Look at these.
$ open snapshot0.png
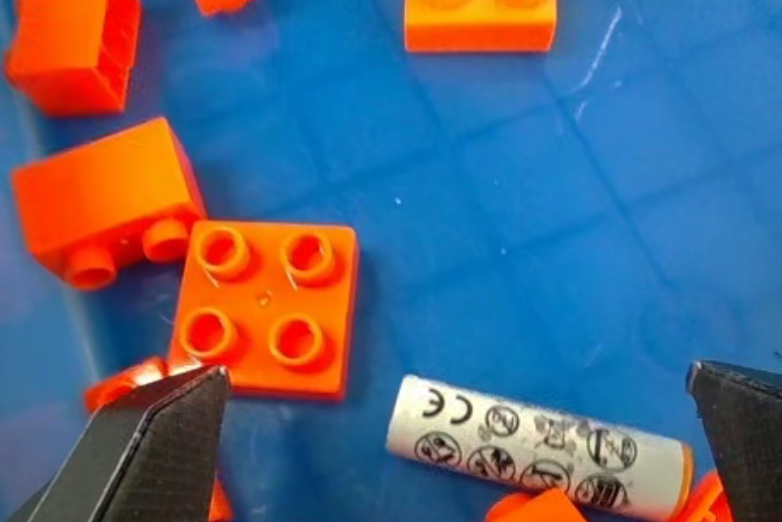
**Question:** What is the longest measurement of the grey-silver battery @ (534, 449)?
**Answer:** From one end to the other, the grey-silver battery @ (534, 449) is roughly 2.0 in.

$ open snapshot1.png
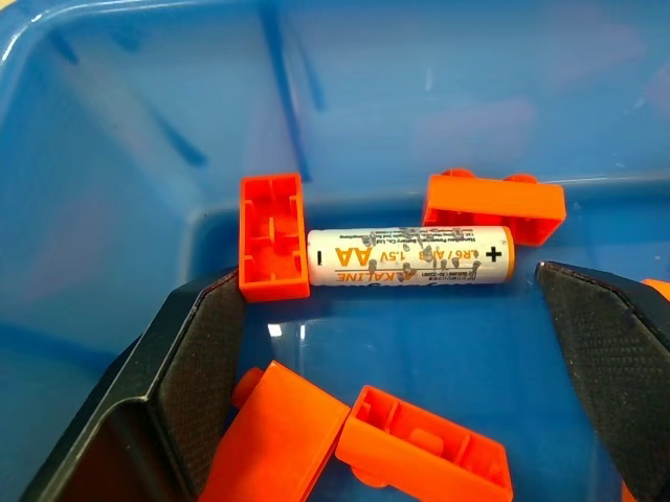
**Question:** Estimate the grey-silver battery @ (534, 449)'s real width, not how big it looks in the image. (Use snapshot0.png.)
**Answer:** The span of the grey-silver battery @ (534, 449) from edge to edge is 0.5 in.

